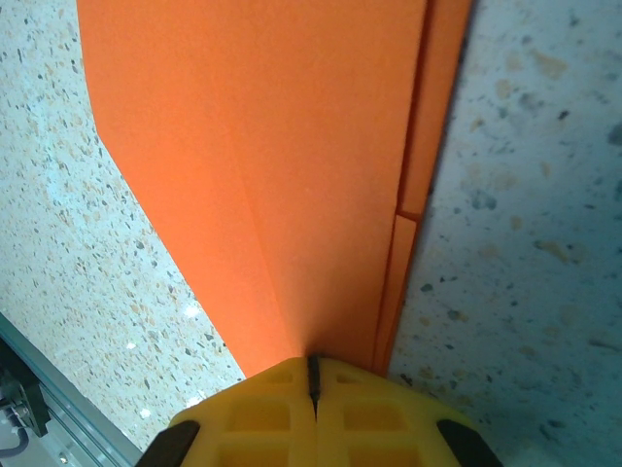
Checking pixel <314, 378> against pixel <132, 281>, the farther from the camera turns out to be pixel <132, 281>.
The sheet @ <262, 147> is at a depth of 3.0 inches.
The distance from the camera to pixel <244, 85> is 2.9 inches.
